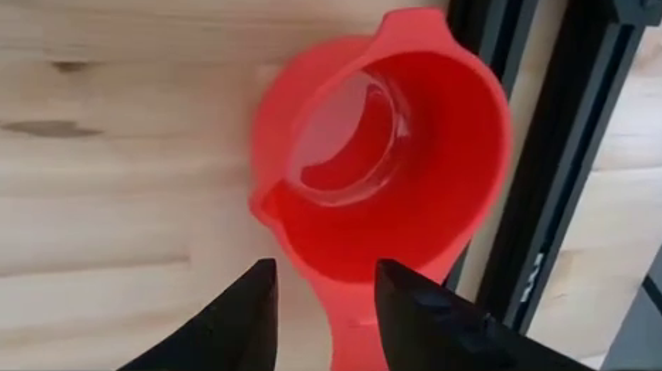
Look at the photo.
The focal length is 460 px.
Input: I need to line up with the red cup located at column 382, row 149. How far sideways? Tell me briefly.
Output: Looks like 24 mm to the right.
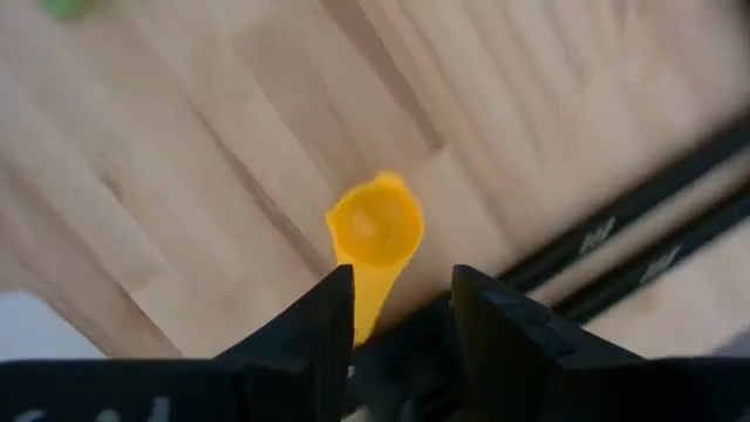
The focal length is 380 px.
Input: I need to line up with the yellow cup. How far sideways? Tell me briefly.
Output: Looks like 8 mm to the left.
